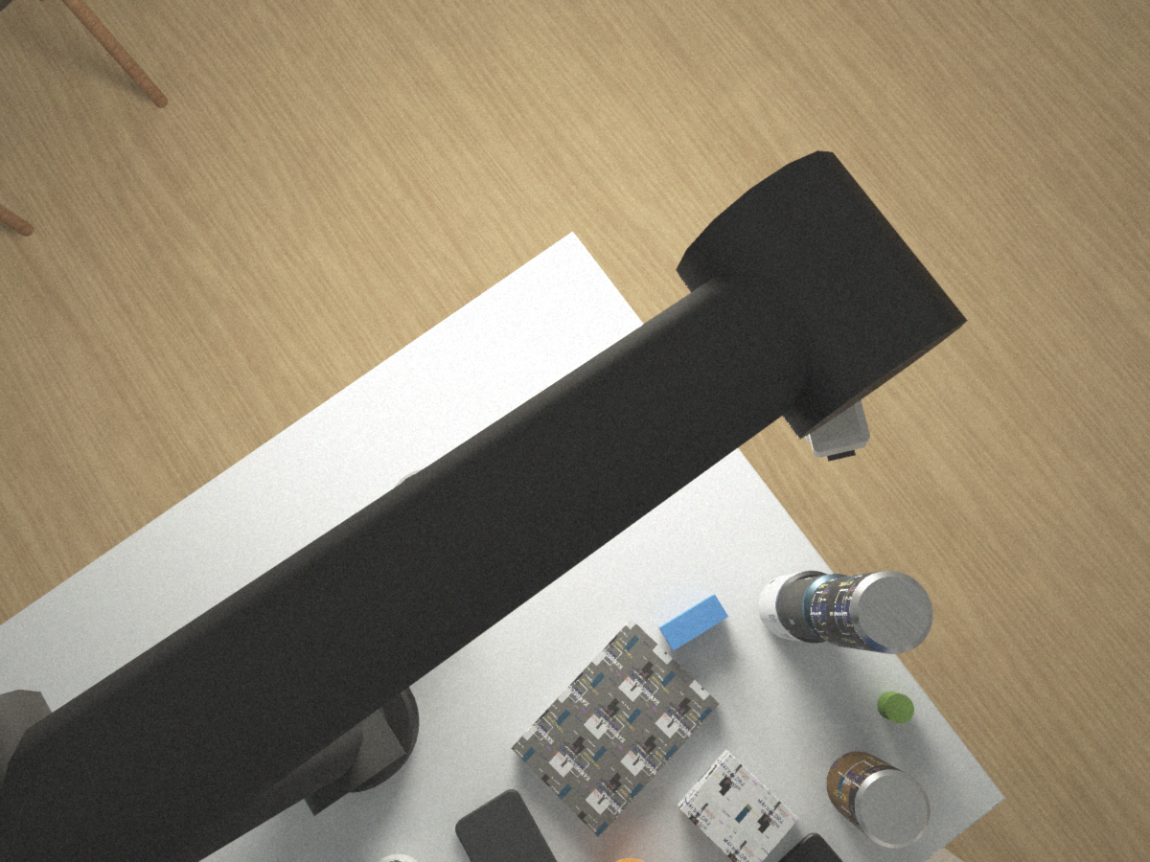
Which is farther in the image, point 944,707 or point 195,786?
point 944,707

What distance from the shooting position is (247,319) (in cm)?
189.6

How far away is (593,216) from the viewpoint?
75.19 inches

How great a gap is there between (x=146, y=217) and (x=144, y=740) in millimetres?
1836

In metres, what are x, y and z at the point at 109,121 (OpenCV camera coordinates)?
(-0.971, -0.647, 1.988)

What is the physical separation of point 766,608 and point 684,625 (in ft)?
0.28

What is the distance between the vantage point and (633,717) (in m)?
0.96

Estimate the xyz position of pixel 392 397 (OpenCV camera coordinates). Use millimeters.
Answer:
(-202, -36, 1052)

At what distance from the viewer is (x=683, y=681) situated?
966 millimetres

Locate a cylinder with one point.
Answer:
[895, 707]

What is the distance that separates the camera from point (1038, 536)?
1.76 meters

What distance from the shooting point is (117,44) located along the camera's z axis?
178.7 cm

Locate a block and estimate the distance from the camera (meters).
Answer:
(693, 622), 0.964 meters

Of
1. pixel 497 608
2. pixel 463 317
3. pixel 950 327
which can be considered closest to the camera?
pixel 497 608

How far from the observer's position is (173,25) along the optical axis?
2.02 m

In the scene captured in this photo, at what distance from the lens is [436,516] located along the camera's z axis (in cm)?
38.3

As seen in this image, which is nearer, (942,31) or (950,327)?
(950,327)

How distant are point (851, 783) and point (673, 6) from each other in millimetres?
1650

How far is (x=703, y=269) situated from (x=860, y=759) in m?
0.64
